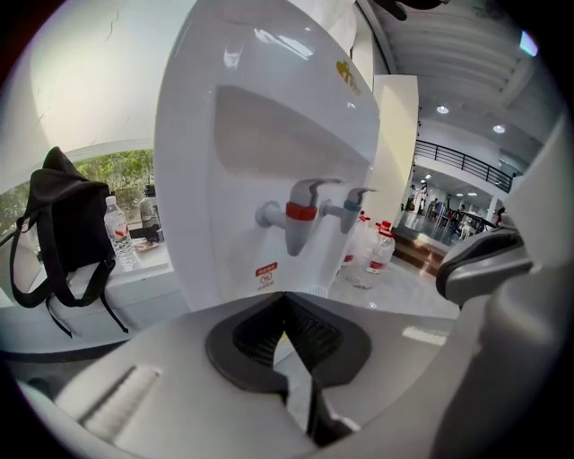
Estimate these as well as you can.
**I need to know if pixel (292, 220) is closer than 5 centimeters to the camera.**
no

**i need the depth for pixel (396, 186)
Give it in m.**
Roughly 0.892 meters.

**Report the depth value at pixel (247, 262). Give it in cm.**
Roughly 14.5 centimeters.

